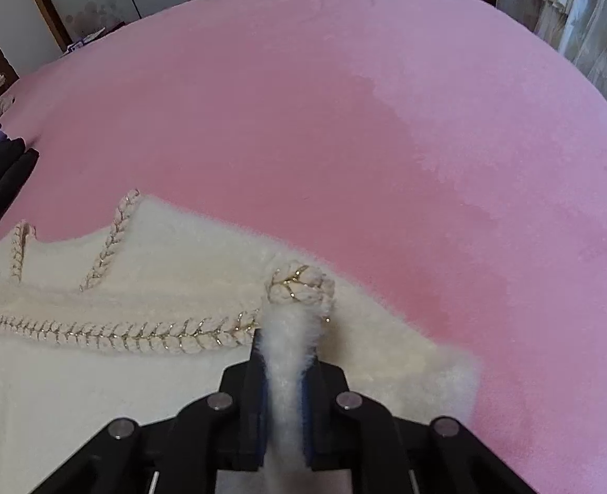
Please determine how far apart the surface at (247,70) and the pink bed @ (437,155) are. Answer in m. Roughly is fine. 0.25 meters
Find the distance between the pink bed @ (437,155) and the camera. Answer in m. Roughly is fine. 0.20 meters
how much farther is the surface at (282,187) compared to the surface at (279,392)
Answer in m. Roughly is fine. 0.11 meters
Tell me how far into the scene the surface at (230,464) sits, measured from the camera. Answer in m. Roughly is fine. 0.06 meters
